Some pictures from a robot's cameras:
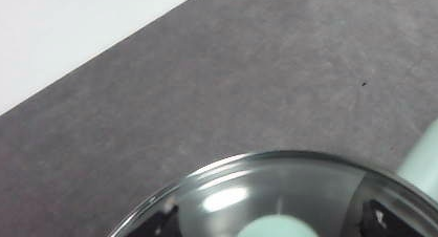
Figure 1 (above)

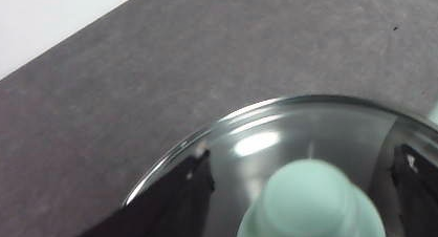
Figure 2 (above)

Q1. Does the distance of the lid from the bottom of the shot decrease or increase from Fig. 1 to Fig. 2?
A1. increase

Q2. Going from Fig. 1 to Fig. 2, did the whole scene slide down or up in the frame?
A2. up

